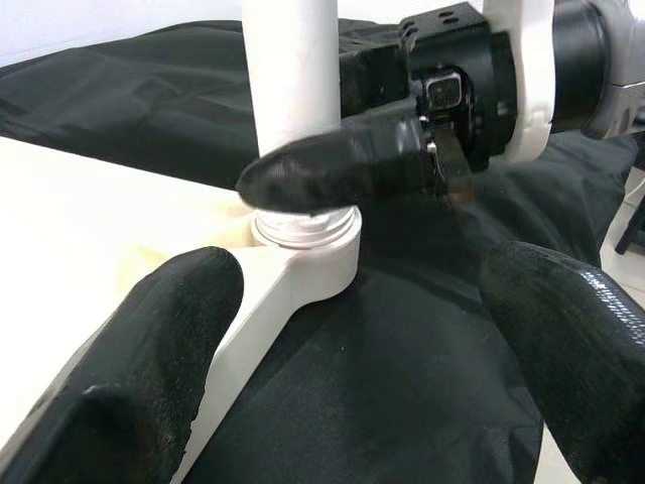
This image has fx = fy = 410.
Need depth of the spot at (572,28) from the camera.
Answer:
Approx. 5.1 inches
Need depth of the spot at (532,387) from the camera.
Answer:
Approx. 3.1 inches
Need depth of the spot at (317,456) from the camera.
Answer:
Approx. 5.6 inches
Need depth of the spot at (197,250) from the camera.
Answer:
Approx. 3.7 inches
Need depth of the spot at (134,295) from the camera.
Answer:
Approx. 2.8 inches
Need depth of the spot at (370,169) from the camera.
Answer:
Approx. 5.0 inches
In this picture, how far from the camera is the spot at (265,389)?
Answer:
Approx. 6.5 inches
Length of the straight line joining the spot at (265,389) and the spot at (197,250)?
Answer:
Approx. 3.6 inches
